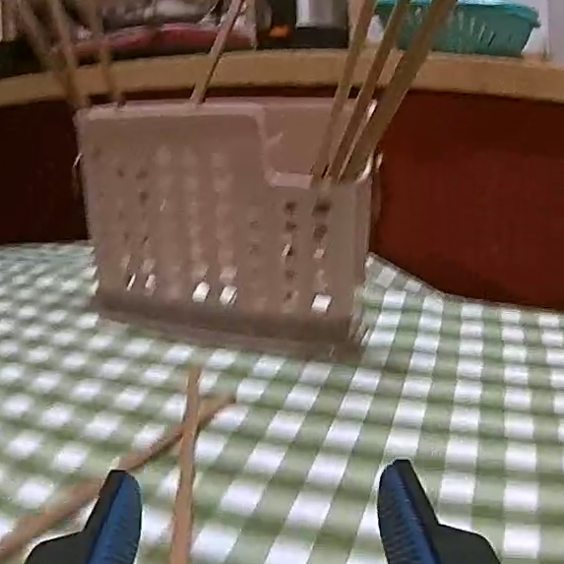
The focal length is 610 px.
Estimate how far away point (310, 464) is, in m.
0.27
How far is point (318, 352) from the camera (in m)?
0.36
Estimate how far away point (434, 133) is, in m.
0.64
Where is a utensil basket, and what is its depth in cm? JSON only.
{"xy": [212, 226], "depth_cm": 34.9}
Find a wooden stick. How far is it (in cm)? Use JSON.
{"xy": [75, 497], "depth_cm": 23.8}
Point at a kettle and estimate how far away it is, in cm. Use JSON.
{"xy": [304, 9], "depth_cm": 78.0}
